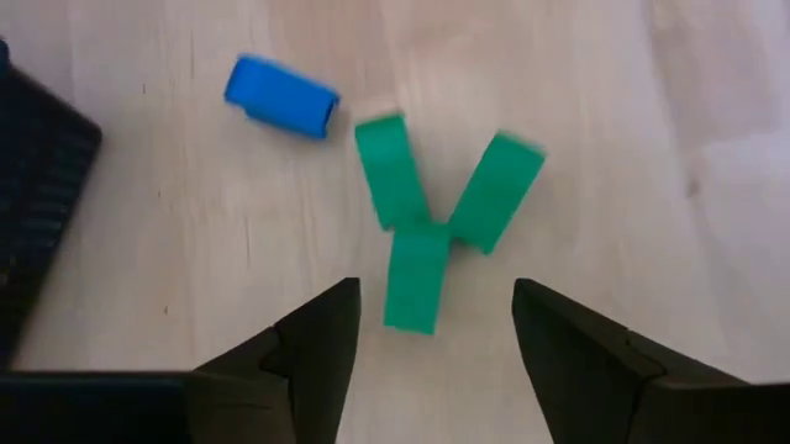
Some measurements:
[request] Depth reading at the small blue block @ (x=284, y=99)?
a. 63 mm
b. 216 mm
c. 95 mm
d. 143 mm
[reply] d
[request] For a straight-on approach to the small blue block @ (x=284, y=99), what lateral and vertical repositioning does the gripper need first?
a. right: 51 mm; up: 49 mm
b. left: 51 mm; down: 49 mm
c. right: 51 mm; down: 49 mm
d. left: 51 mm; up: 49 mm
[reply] d
